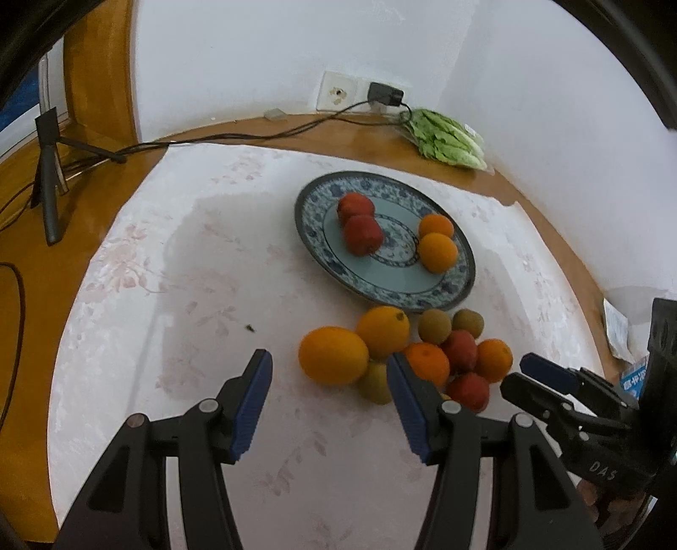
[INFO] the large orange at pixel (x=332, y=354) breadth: 38 mm.
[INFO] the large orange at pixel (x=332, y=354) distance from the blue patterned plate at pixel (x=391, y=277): 96 mm.
